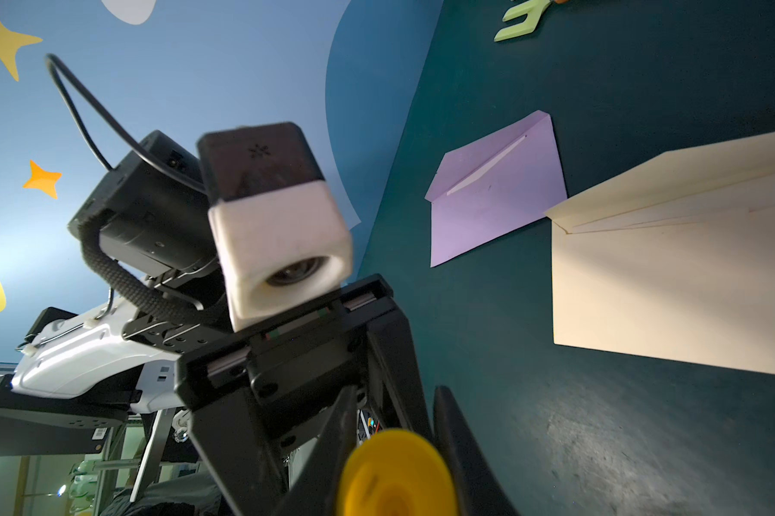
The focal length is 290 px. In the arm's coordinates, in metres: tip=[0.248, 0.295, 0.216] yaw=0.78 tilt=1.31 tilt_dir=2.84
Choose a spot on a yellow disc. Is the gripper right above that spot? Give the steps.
Yellow disc: pixel (396, 479)
Where the gripper would land: (684, 424)
Error right in the picture ≈ 0.021 m (measured parallel to the ground, though from here the point appears left of the landing spot)
Error up in the picture ≈ -0.015 m
Picture right, in the arm's axes = (cos(yaw), sin(yaw)) = (cos(0.78), sin(0.78)) = (0.711, 0.703)
Picture up, in the arm's axes = (-sin(yaw), cos(yaw)) = (-0.703, 0.711)
Move = error right · picture right + error up · picture up = 0.021 · (0.711, 0.703) + (-0.015) · (-0.703, 0.711) = (0.025, 0.004) m
Target = tip + move = (0.248, 0.295) + (0.025, 0.004) = (0.273, 0.299) m
Distance to move = √(0.025² + 0.004²) = 0.025 m
Lined up (within 0.02 m)? 0.025 ≥ 0.02, so no
